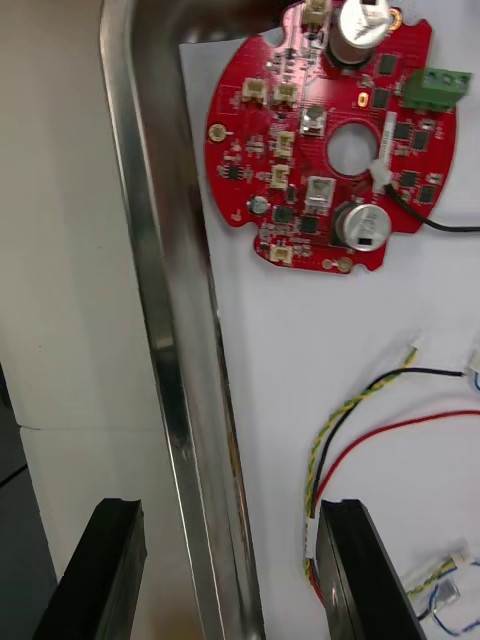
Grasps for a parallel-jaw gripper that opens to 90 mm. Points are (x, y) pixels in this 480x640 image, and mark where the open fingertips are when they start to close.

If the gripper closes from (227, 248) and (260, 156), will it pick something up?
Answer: No

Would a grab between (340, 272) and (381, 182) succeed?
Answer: Yes

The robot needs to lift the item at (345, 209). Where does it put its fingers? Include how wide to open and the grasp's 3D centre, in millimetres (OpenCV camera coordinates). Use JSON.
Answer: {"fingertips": [[346, 277], [367, 175]], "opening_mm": 38, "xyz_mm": [46, -34, 146]}

